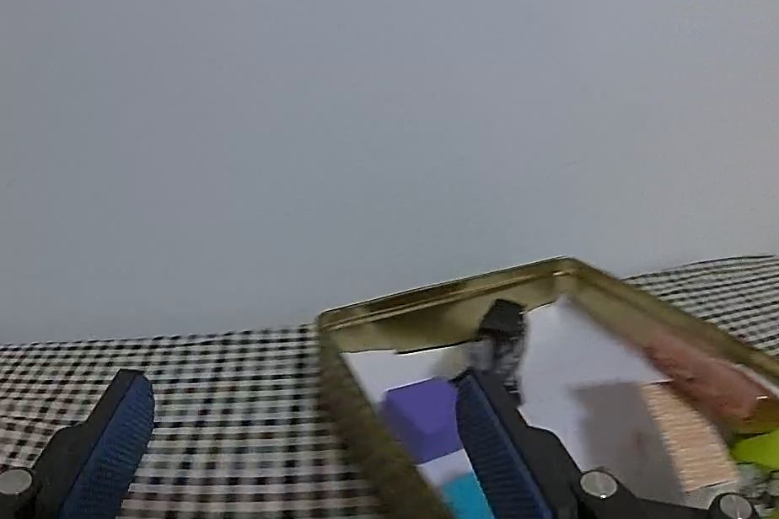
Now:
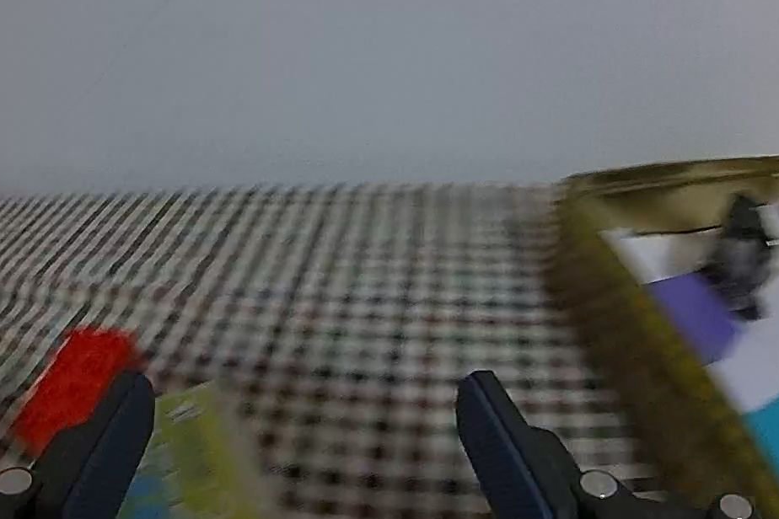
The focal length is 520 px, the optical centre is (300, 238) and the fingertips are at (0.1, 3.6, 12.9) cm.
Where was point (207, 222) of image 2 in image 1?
[54, 370]
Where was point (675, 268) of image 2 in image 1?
[440, 374]
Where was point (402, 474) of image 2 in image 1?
out of view
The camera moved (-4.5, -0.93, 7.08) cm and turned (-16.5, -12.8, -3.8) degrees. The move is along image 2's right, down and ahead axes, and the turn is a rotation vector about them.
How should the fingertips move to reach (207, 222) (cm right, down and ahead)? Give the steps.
Match in image 1: (54, 370)
Lens distortion: too large to triangulate
Depth by eye ≈ 32.0 cm
Right of the camera = (x − centre x) × depth ÷ focal length = (207 − 300) × 32.0 ÷ 520 = -5.7 cm
Down from the camera = (y − centre y) × depth ÷ focal length = (222 − 238) × 32.0 ÷ 520 = -1.0 cm
Offset = (right, down, depth) − fingertips = (-5.7, -1.0, 32.0) − (0.1, 3.6, 12.9) = (-5.8, -4.6, 19.1) cm
Would the fingertips close on that exact spot? no
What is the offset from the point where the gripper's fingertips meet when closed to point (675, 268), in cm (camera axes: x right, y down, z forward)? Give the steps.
Match in image 1: (440, 374)
Lens distortion: too large to triangulate
Depth by eye ≈ 21.2 cm
Right of the camera ≈ 19.0 cm
Down from the camera ≈ 1.5 cm
Offset = (right, down, depth) − fingertips = (19.0, 1.5, 21.2) − (0.1, 3.6, 12.9) = (18.9, -2.1, 8.3) cm
Would the fingertips close on that exact spot? no
